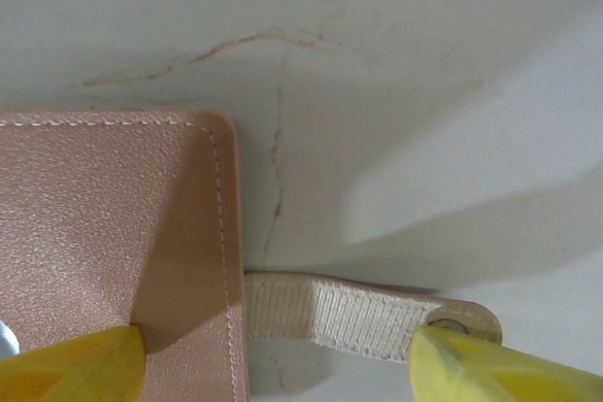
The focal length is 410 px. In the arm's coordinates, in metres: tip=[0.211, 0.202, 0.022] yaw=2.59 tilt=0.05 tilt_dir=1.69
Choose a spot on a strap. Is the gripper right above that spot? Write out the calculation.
Strap: pixel (369, 321)
Where the gripper would land: (276, 320)
Error right in the image ≈ 0.023 m
Error up in the image ≈ 0.001 m
Image right, in the arm's axes = (cos(yaw), sin(yaw)) = (cos(2.59), sin(2.59)) = (-0.852, 0.524)
Image up, in the arm's axes = (-sin(yaw), cos(yaw)) = (-0.524, -0.852)
Move = error right * image right + error up * image up = 0.023 * (-0.852, 0.524) + 0.001 * (-0.524, -0.852) = (-0.020, 0.011) m
New position = tip + move = (0.211, 0.202) + (-0.020, 0.011) = (0.191, 0.213) m
Length of the move = sqrt((-0.020)^2 + 0.011^2) = 0.023 m
Lined up (within 0.02 m)? 0.023 >= 0.02, so no
